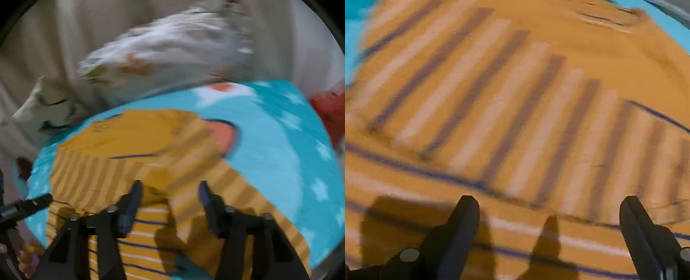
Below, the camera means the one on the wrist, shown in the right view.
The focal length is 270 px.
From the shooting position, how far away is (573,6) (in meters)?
0.26

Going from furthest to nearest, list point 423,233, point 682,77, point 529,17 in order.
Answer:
1. point 682,77
2. point 529,17
3. point 423,233

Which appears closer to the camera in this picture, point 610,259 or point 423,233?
point 423,233

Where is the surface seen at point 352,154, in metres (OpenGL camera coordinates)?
(-0.122, -0.012, -0.175)

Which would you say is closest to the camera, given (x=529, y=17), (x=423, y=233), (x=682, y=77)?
(x=423, y=233)

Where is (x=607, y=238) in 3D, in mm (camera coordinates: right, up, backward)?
(69, -79, -198)

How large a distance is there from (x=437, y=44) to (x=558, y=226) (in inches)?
6.48

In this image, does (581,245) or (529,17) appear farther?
(529,17)

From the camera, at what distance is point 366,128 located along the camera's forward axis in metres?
0.18

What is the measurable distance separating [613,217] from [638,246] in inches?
4.74

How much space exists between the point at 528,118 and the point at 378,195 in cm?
12.4

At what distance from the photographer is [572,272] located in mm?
181

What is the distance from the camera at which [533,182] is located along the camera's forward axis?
189 mm

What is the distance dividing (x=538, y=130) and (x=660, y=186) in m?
0.13

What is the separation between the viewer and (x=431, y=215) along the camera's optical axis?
6.84 inches

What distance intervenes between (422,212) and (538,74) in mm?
137

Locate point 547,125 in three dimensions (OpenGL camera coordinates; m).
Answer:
(0.022, 0.011, -0.206)

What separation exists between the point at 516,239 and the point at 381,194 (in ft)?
0.33

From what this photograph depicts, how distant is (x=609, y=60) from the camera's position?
246 millimetres

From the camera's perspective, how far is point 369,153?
17.8cm

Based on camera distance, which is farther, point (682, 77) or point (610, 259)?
point (682, 77)

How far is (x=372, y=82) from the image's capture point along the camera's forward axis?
172 millimetres

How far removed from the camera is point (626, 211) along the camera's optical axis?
104 mm
